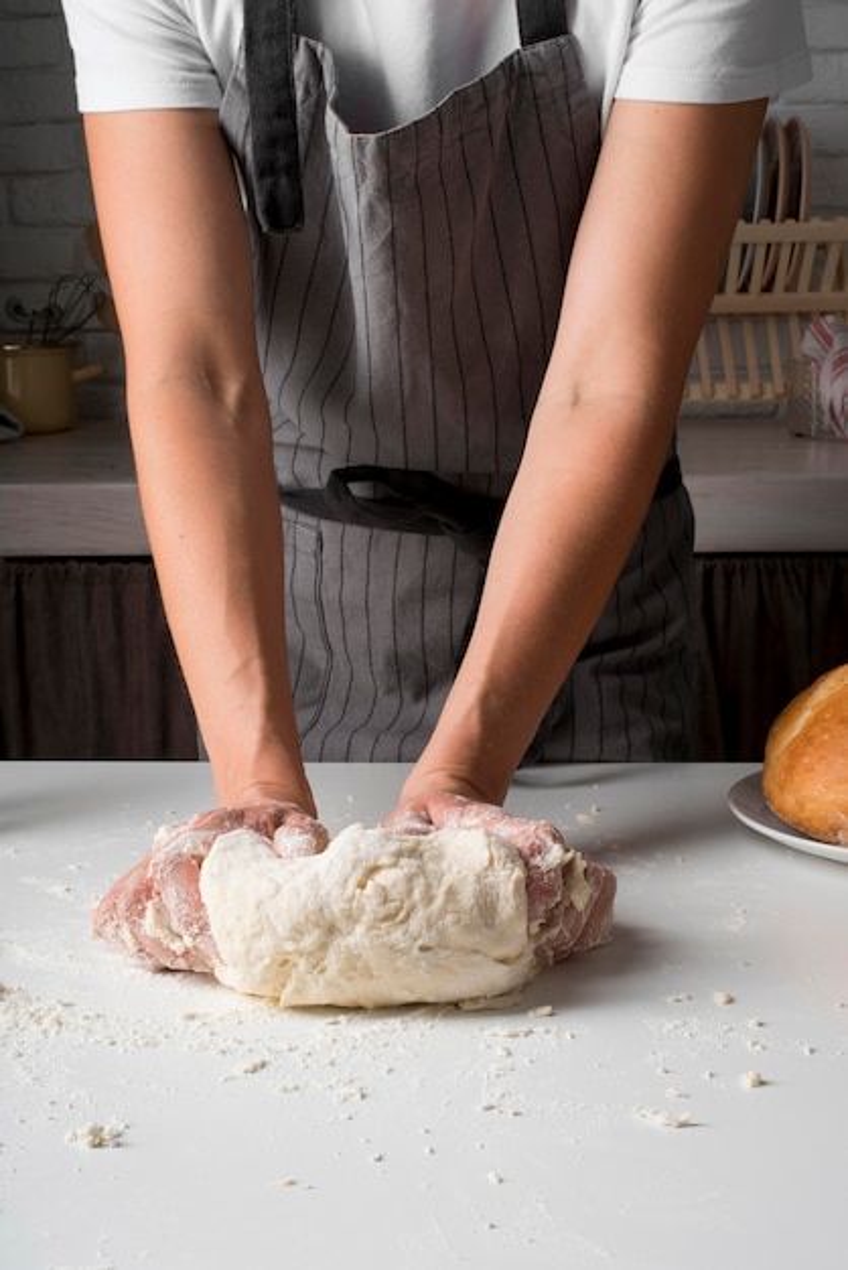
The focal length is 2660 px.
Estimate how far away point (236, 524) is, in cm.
205.8
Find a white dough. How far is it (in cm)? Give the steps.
Location: (372, 920)
Endpoints: (209, 915), (526, 920)
Size in pixels = sqrt((526 - 209)^2 + (920 - 915)^2) = 317 px
True size ≈ 20.5 cm
Distance from the camera = focal length * true size / size in pixels = 2660 * 20.5 / 317 = 172.0 cm
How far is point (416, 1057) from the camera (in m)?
1.65
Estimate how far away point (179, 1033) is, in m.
1.69
